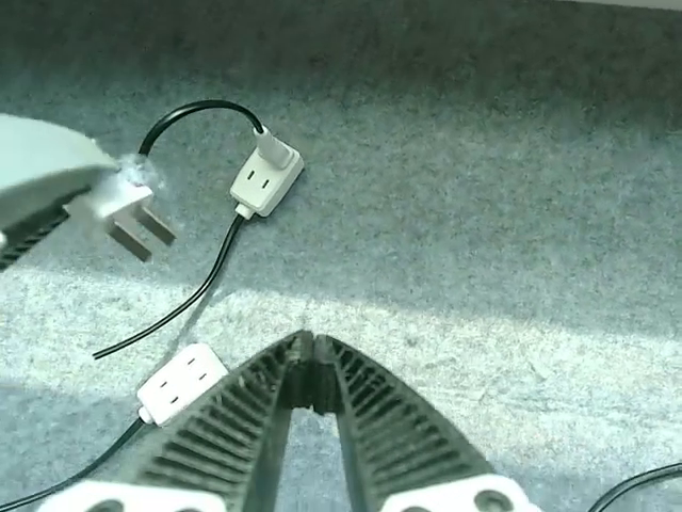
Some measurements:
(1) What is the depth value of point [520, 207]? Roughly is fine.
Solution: From the viewpoint of this photo, point [520, 207] is 328 mm away.
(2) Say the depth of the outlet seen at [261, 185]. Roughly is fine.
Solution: The distance from the camera to the outlet seen at [261, 185] is 322 mm.
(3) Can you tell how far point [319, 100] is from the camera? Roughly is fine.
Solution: In this image, the depth of point [319, 100] is roughly 355 mm.
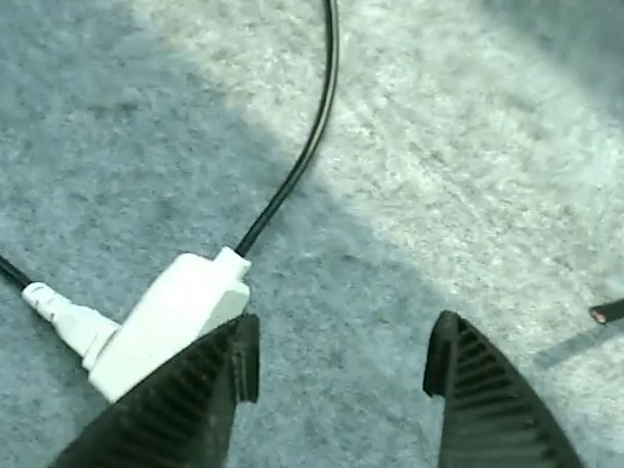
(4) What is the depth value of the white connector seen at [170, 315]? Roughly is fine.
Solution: From the viewpoint of this photo, the white connector seen at [170, 315] is 153 mm away.
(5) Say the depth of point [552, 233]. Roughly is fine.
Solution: The distance from the camera to point [552, 233] is 180 mm.
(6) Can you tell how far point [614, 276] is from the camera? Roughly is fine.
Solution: In this image, the depth of point [614, 276] is roughly 179 mm.
